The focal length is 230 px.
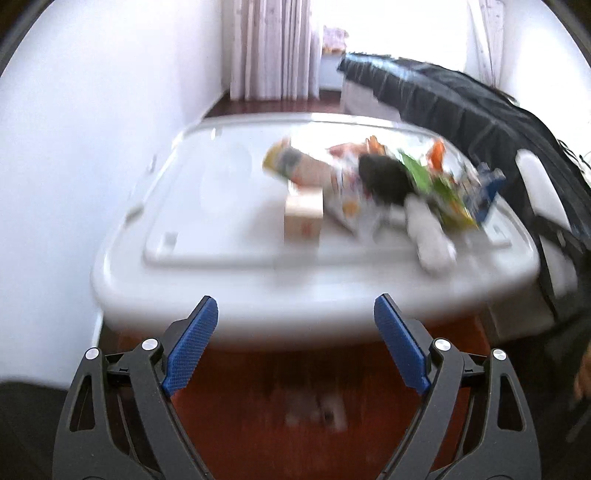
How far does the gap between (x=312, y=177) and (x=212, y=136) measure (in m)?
0.274

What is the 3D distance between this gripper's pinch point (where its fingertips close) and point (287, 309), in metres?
0.043

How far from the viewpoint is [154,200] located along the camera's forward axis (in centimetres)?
25.9

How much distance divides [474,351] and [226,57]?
90.83 inches

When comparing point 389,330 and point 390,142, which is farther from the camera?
point 390,142

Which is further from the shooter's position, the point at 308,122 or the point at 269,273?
the point at 308,122

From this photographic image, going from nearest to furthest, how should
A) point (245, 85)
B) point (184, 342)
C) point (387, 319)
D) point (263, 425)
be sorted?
point (184, 342) → point (387, 319) → point (263, 425) → point (245, 85)

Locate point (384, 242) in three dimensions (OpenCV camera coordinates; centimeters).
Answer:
(9.1, 0.3, 22.5)

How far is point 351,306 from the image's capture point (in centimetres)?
17.2

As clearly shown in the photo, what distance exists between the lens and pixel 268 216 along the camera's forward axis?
24.6cm

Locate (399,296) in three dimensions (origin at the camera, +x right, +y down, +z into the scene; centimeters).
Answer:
(8.7, 4.8, 17.6)

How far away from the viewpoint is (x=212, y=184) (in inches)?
11.14

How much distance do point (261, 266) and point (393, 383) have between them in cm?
42.3

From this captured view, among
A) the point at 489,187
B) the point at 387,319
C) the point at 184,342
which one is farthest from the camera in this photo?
the point at 489,187

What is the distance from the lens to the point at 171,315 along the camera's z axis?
6.19 inches

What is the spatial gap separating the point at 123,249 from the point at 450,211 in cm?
37.2

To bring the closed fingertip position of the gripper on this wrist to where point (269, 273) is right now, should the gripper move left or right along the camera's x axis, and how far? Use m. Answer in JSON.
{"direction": "left", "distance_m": 0.024}

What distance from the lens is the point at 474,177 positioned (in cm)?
21.9

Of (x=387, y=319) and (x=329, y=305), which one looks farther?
(x=329, y=305)

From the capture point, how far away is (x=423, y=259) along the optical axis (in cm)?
20.0

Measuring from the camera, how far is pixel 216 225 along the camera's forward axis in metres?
0.234

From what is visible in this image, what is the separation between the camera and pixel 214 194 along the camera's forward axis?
26.9cm

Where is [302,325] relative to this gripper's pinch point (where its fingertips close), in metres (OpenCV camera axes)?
(0.004, 0.030, 0.035)

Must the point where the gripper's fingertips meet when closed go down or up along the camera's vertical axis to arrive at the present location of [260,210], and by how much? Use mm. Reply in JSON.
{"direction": "up", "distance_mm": 68}

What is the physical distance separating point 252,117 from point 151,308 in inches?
17.03

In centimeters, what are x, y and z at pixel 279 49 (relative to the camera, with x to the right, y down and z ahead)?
(-15.4, -161.1, 141.9)

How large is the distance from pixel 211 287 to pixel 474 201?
31.8cm
